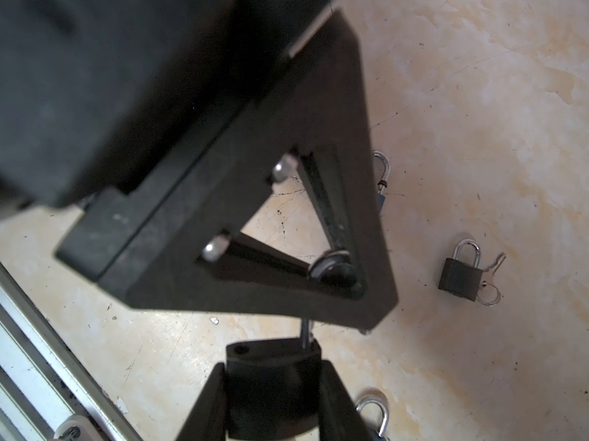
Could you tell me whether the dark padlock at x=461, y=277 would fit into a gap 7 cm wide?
yep

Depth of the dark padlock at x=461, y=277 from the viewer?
approx. 24.4 cm

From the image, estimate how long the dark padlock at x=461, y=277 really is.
approx. 5.4 cm

